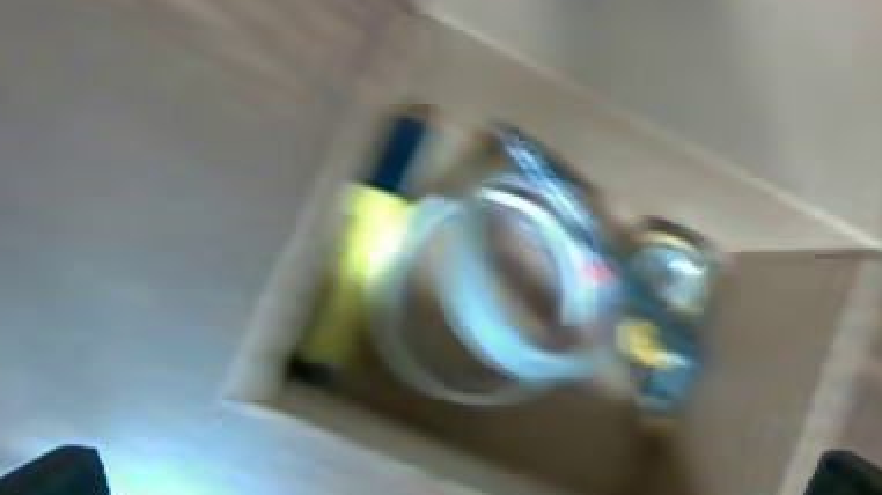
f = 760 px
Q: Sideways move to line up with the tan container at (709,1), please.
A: 9.7 centimetres to the right
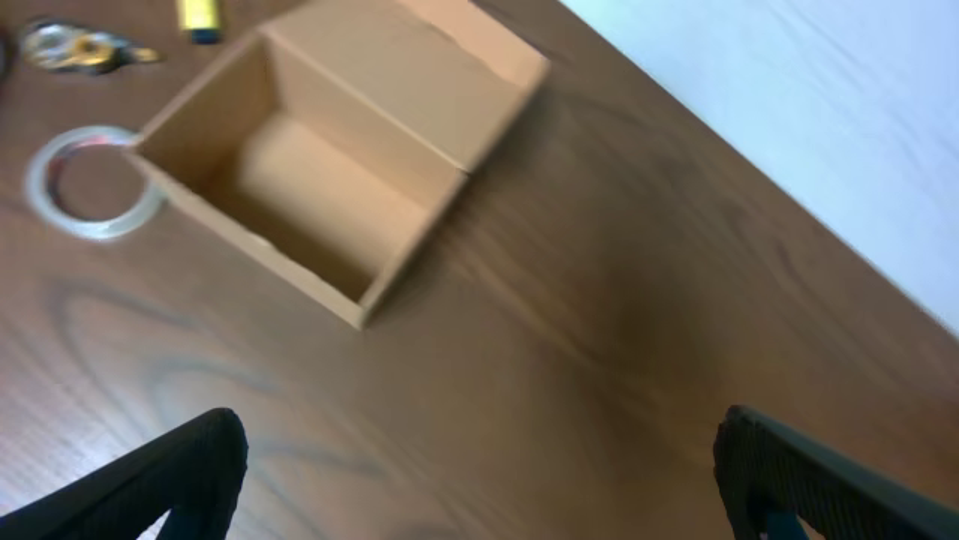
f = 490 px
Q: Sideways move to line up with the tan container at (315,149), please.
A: 15.4 centimetres to the left
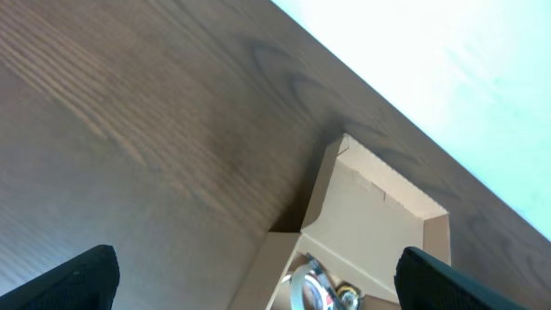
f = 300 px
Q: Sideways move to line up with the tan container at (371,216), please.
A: 15.6 centimetres to the right
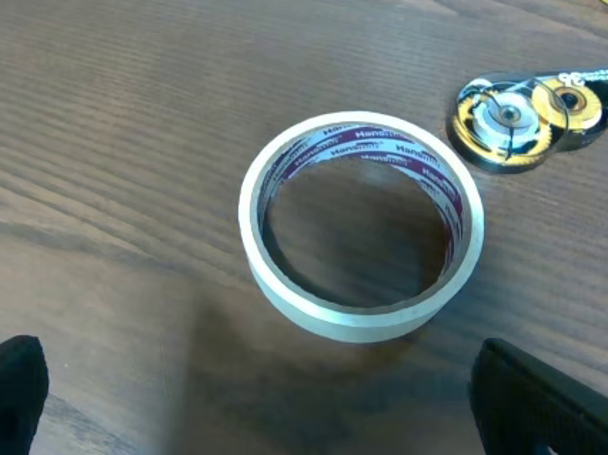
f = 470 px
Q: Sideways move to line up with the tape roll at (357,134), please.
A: 4.4 centimetres to the right
